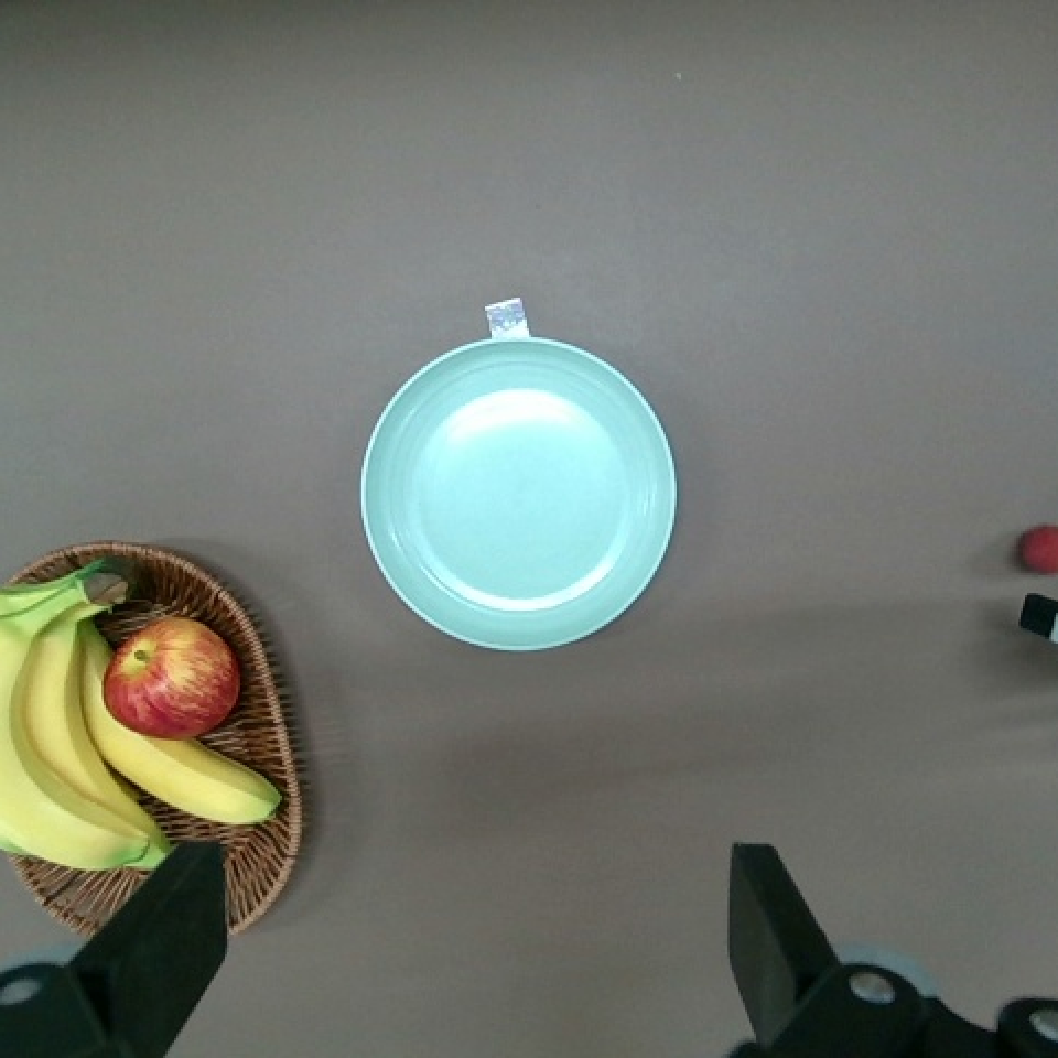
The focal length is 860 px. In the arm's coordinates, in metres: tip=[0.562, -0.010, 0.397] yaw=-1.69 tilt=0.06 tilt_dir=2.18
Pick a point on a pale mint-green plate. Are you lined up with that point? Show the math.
Pale mint-green plate: at (519, 490)
Going straight down, the gripper lands at: (543, 558)
Error right in the picture: about -0.014 m
Error up in the picture: about 0.045 m
Picture right, in the arm's axes = (cos(yaw), sin(yaw)) = (cos(-1.69), sin(-1.69)) = (-0.119, -0.993)
Picture up, in the arm's axes = (-sin(yaw), cos(yaw)) = (0.993, -0.119)
Move = error right * picture right + error up * picture up = -0.014 * (-0.119, -0.993) + 0.045 * (0.993, -0.119) = (0.046, 0.009) m
Target = tip + move = (0.562, -0.010) + (0.046, 0.009) = (0.608, -0.001) m
Distance to move = sqrt(0.046^2 + 0.009^2) = 0.047 m
Lined up (within 0.02 m)? 0.047 >= 0.02, so no
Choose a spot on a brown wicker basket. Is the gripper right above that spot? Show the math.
Brown wicker basket: at (177, 585)
Going straight down, the gripper lands at: (543, 558)
Error right in the picture: about -0.235 m
Error up in the picture: about -0.012 m
Picture right, in the arm's axes = (cos(yaw), sin(yaw)) = (cos(-1.69), sin(-1.69)) = (-0.119, -0.993)
Picture up, in the arm's axes = (-sin(yaw), cos(yaw)) = (0.993, -0.119)
Move = error right * picture right + error up * picture up = -0.235 * (-0.119, -0.993) + (-0.012) * (0.993, -0.119) = (0.016, 0.235) m
Target = tip + move = (0.562, -0.010) + (0.016, 0.235) = (0.578, 0.225) m
Distance to move = sqrt(0.016^2 + 0.235^2) = 0.236 m
Lined up (within 0.02 m)? 0.236 >= 0.02, so no
